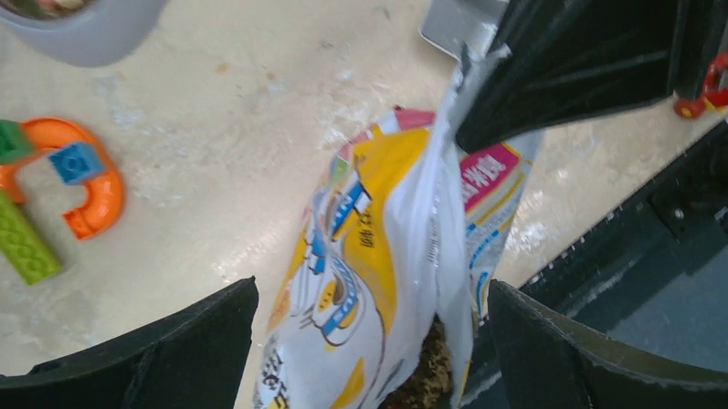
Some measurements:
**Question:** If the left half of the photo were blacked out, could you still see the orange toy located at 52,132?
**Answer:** No

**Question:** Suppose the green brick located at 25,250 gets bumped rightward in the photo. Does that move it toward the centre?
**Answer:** Yes

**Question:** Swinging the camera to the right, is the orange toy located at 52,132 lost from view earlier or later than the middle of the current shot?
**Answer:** Earlier

